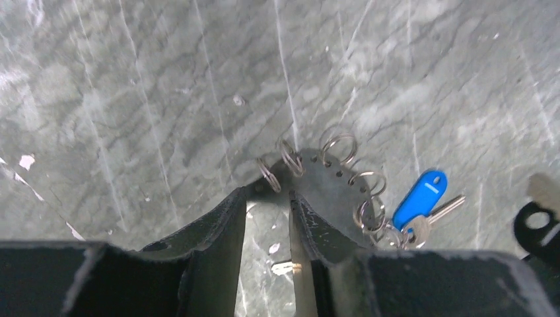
Suppose two copies of the blue tag located at x=422, y=197 slid sideways at the same speed in opposite directions. Which way, left or right, is the one that exits the photo last going?
A) right
B) left
B) left
If the robot shifts sideways to the camera's left, does it go away from or toward the key located at x=420, y=224?
A) away from
B) toward
A) away from
